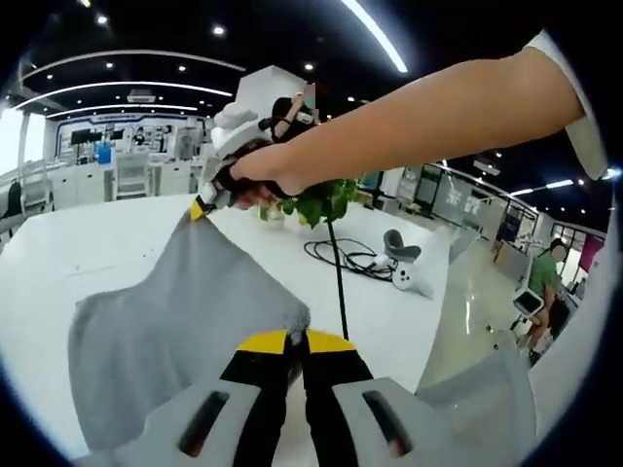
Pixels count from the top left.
Q: Work out how far the point at column 419, row 312 is from the gray towel located at column 165, row 331.
Options: 34.8 cm | 53.3 cm
A: 53.3 cm
Q: Which of the point at column 245, row 159 and the point at column 209, row 383 is the camera farther from?
Options: the point at column 209, row 383 | the point at column 245, row 159
A: the point at column 245, row 159
Q: How far is the gray towel located at column 165, row 331 from where the picture was taken?
Options: 37.4 cm | 23.2 cm
A: 23.2 cm
Q: Any idea how far the point at column 318, row 185 is from the point at column 245, row 159?
Options: 128.7 cm | 44.0 cm | 75.2 cm | 25.7 cm
A: 44.0 cm
Q: Which one is closer up, the point at column 294, row 202 or the point at column 253, row 384?
Options: the point at column 253, row 384 | the point at column 294, row 202
A: the point at column 253, row 384
